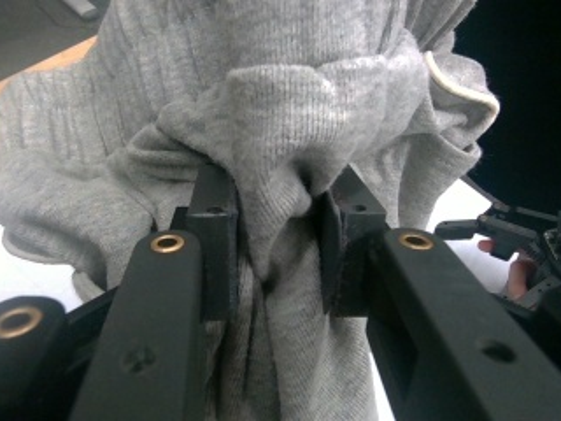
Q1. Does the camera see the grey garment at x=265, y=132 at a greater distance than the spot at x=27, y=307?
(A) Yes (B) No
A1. A

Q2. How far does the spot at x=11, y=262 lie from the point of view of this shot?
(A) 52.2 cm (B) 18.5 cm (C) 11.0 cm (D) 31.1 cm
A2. D

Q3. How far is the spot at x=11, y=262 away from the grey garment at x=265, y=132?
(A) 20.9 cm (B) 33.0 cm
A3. B

